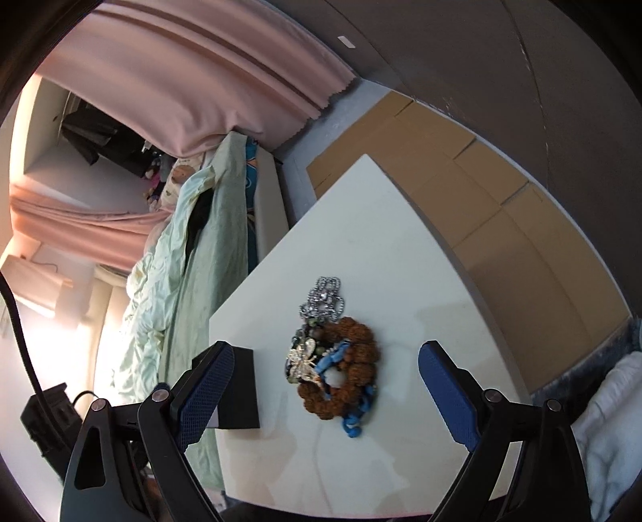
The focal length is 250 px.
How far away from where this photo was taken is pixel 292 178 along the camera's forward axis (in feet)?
4.726

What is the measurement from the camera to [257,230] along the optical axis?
880 mm

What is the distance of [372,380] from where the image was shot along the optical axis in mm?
192

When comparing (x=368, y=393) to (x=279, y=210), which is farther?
(x=279, y=210)

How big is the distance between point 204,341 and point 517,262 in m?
0.763

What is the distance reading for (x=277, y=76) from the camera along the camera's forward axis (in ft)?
3.668

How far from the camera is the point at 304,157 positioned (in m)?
1.426

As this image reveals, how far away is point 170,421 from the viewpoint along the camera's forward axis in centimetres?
6.2

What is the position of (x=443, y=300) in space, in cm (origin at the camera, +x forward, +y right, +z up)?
(16.9, 8.9, -1.7)

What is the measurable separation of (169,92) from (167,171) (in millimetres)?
1107

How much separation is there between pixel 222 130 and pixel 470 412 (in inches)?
69.13

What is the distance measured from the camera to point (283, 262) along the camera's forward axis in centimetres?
34.9

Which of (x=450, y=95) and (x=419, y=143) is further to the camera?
(x=419, y=143)

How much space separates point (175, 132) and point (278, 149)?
76.3 cm

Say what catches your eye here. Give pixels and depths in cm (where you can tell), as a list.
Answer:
- brown beaded bracelet (353, 373)
- silver rhinestone chain (325, 299)
- gold insect brooch (303, 363): 22.1 cm

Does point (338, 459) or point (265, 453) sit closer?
point (338, 459)

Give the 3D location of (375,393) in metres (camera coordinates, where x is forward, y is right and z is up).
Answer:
(0.186, 0.043, -0.096)

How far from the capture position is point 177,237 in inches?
33.02
